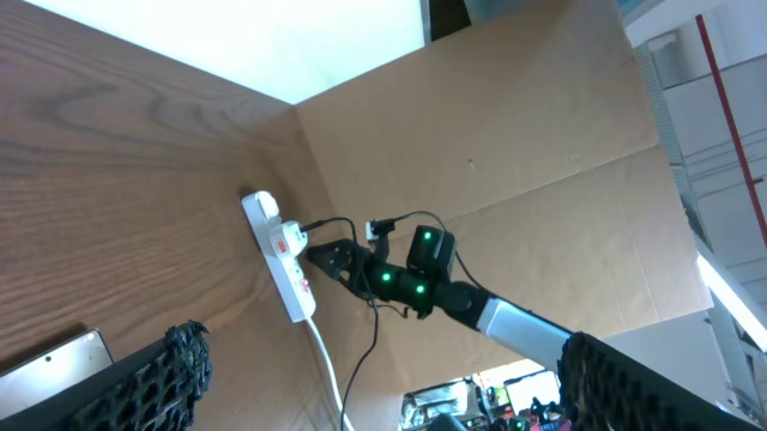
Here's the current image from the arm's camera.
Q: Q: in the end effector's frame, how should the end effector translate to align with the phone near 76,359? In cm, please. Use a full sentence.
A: Relative to where the gripper currently aims, the phone near 76,359 lies 21.4 centimetres to the left and 13.5 centimetres down.
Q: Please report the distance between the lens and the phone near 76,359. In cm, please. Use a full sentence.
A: The distance from the camera to the phone near 76,359 comes out to 26.6 centimetres.
